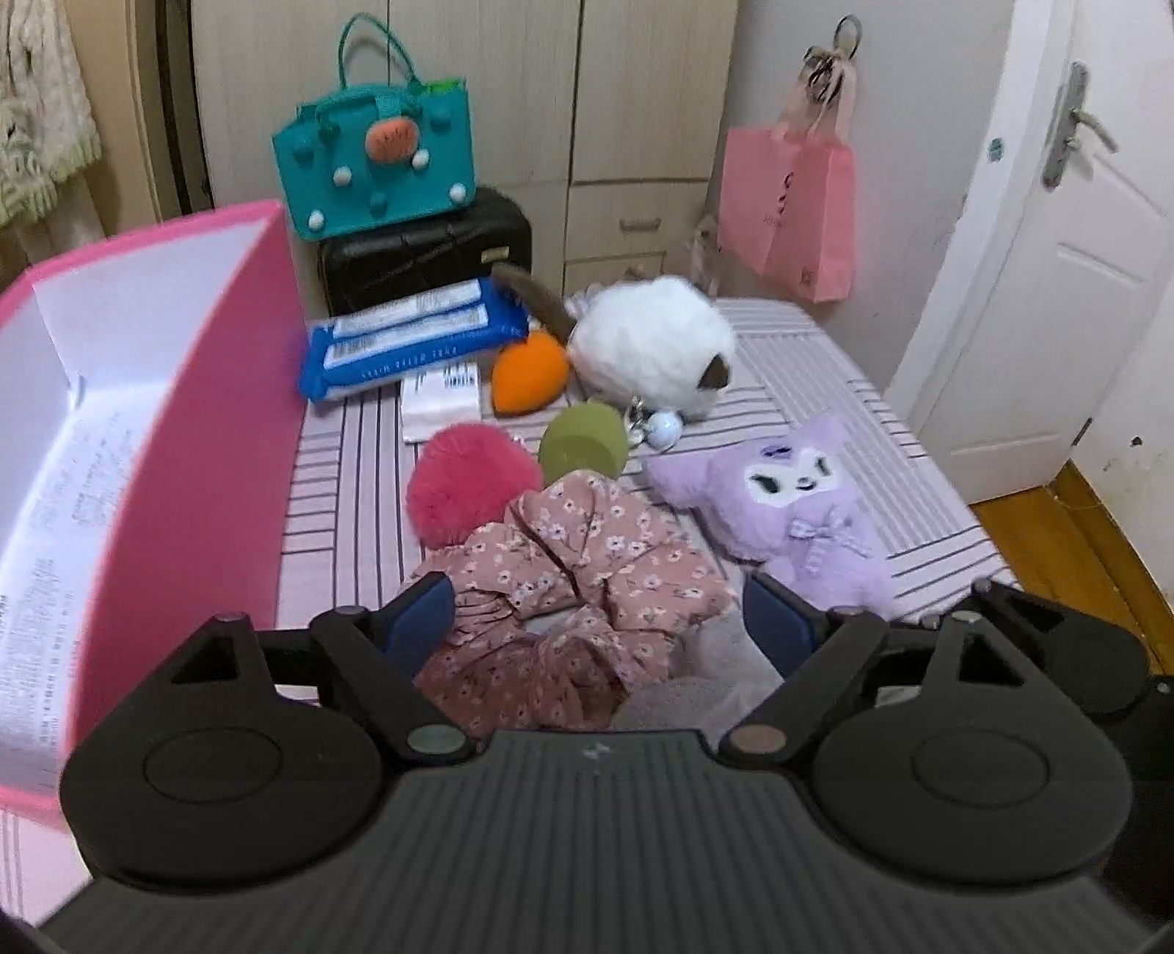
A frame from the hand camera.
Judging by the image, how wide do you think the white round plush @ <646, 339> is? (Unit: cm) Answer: 6.7
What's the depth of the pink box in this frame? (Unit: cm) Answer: 10.0
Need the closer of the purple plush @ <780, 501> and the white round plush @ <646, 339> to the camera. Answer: purple plush
